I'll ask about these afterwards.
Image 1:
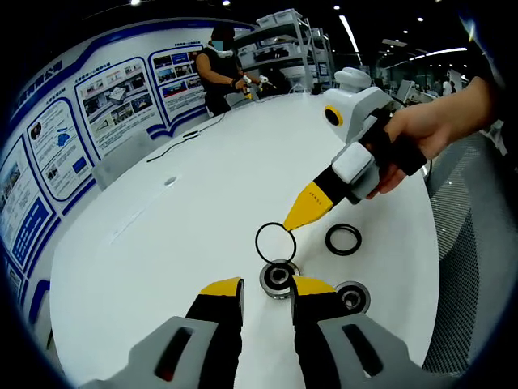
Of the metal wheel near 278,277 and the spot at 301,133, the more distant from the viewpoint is the spot at 301,133.
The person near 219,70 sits 42.9 in from the camera.
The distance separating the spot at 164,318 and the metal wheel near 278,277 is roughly 6.2 in.
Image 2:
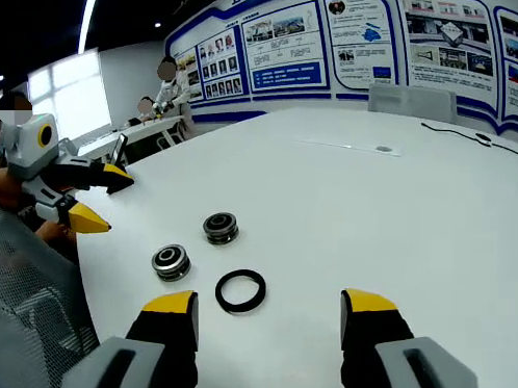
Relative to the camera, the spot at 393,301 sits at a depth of 5.6 in.
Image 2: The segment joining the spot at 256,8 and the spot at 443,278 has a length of 121.0 in.
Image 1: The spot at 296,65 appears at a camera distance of 105.8 in.
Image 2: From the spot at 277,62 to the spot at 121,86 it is 122.8 in.
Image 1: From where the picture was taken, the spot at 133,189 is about 18.7 in away.
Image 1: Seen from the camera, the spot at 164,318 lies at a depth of 5.9 in.
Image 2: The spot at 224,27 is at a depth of 97.9 in.
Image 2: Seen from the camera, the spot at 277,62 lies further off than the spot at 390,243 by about 83.5 in.
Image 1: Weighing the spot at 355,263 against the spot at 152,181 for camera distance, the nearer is the spot at 355,263.
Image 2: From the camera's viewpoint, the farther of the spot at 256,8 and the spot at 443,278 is the spot at 256,8.
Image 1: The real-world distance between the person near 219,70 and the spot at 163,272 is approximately 58.3 in.
